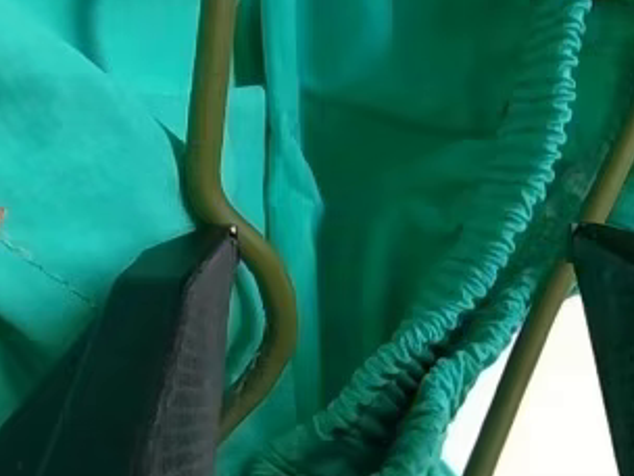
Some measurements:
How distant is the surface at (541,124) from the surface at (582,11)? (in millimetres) roughly 15 millimetres
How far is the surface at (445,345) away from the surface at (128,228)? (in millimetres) roughly 42 millimetres
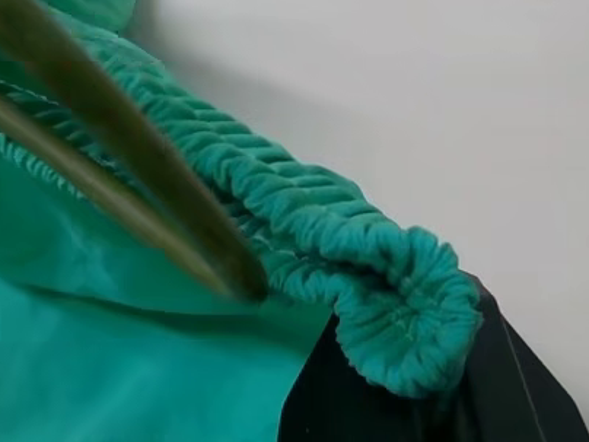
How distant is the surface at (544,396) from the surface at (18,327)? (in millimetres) roughly 125 millimetres
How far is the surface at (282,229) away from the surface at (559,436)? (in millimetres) roughly 39 millimetres
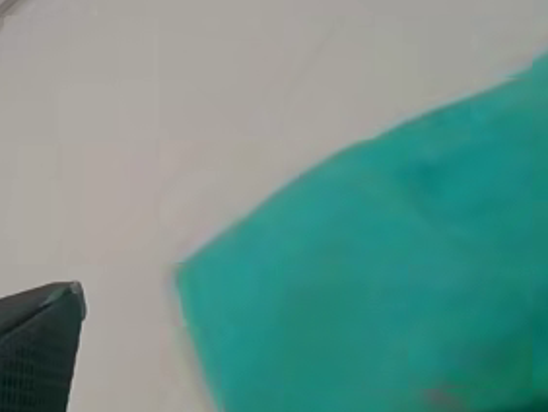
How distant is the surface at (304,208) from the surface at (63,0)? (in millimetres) roughly 248 millimetres
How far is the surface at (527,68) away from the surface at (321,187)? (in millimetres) roughly 80 millimetres
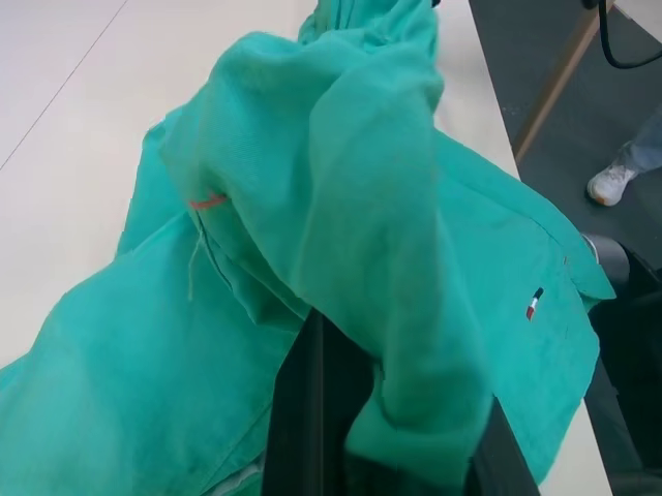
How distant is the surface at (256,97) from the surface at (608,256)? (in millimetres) roughly 419 millimetres
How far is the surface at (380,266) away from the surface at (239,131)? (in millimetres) roughly 36 millimetres
